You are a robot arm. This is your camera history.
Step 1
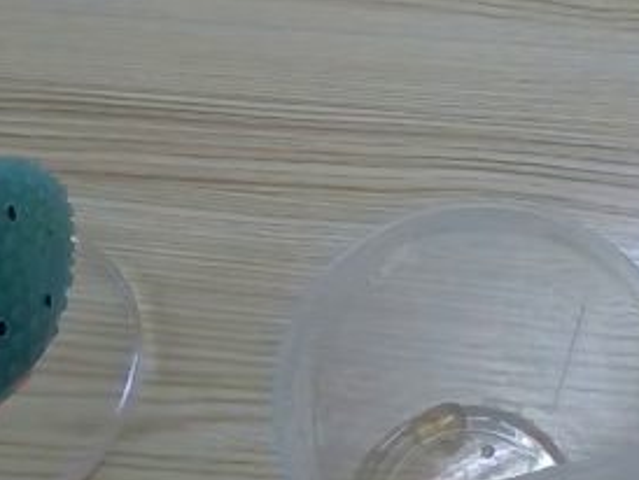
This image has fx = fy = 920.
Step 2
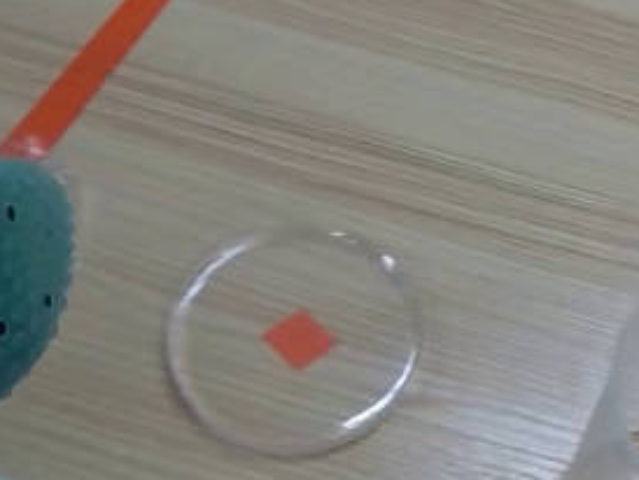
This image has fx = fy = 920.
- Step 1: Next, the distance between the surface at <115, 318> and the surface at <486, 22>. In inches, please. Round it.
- 7 inches
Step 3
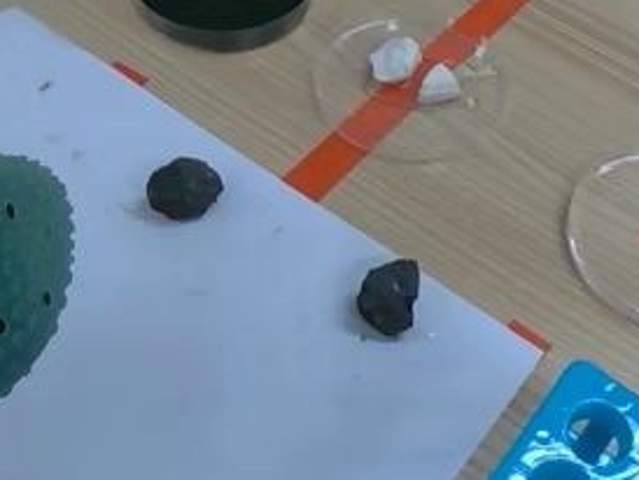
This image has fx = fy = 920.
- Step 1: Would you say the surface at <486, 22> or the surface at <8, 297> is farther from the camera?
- The surface at <486, 22>
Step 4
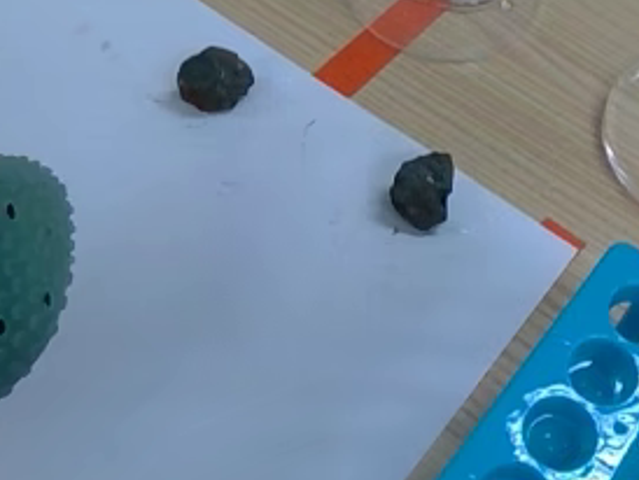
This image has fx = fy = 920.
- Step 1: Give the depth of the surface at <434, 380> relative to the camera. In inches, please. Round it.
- 10 inches
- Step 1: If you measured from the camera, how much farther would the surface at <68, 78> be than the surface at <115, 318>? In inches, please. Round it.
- 2 inches
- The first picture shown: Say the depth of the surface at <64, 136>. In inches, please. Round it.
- 13 inches
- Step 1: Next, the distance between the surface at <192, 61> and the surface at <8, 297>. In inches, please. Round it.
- 9 inches
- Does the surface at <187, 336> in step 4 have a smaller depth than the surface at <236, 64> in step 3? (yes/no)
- Yes
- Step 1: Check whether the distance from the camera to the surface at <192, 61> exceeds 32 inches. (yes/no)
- No
